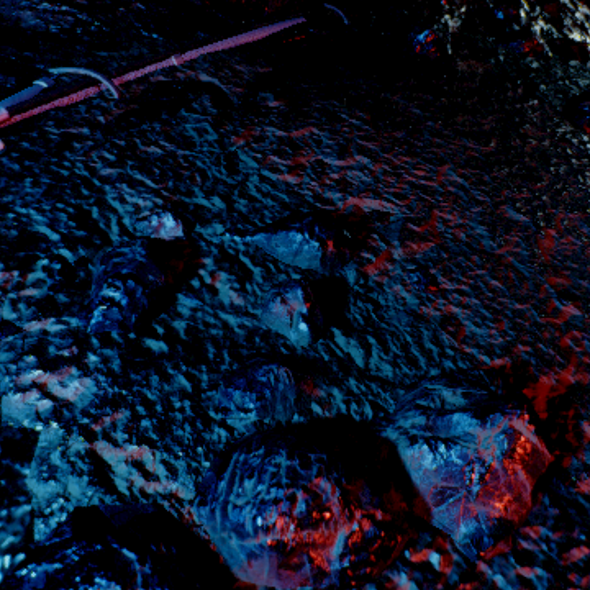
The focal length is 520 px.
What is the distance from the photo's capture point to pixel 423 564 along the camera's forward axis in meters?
0.94

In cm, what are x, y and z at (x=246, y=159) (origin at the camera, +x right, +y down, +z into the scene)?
(-15, -43, 162)

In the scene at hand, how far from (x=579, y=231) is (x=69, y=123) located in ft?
5.36

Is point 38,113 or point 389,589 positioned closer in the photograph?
point 389,589

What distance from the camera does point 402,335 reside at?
123 centimetres

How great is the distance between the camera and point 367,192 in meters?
1.59

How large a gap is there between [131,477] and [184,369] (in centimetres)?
22

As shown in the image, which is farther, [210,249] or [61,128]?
[61,128]

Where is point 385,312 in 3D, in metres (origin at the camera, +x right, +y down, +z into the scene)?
(0.23, 0.03, 1.29)

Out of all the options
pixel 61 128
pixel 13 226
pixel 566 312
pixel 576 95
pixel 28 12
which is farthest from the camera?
pixel 576 95

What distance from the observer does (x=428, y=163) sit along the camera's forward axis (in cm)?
176

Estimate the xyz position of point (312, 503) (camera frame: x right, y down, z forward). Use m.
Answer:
(0.03, 0.30, 0.83)

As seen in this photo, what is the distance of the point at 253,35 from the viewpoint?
7.26 ft

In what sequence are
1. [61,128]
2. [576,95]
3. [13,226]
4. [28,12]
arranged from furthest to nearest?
[576,95] → [28,12] → [61,128] → [13,226]

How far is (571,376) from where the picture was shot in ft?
4.04

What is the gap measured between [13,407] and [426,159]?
4.62ft

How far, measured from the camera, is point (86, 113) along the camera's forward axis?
1.63 meters

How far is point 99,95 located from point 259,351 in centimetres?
114

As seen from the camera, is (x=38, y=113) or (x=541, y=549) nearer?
(x=541, y=549)

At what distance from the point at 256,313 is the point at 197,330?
0.14 metres

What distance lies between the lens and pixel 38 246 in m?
1.25

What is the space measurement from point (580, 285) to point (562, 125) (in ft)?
3.40

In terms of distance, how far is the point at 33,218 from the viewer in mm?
1301
